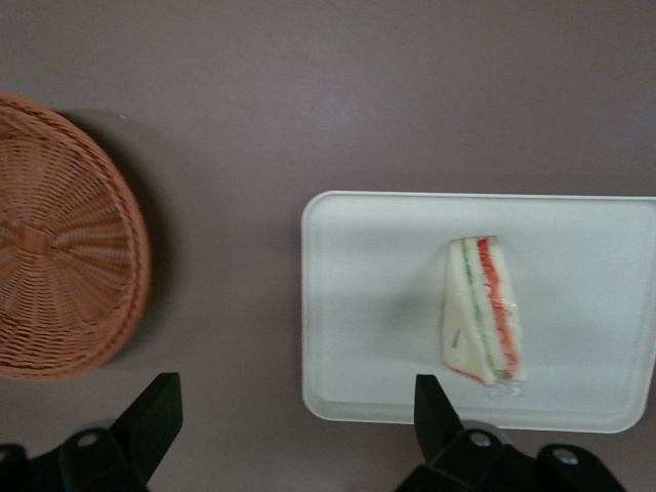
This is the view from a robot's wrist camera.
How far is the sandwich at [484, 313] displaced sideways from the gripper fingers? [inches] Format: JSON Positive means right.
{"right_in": 5.8}

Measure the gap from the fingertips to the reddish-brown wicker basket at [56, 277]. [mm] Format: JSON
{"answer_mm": 405}

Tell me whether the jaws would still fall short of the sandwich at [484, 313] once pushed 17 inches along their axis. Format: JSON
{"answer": false}

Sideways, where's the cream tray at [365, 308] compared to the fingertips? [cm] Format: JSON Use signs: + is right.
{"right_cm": 5.2}

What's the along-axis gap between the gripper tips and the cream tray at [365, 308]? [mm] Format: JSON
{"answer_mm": 268}

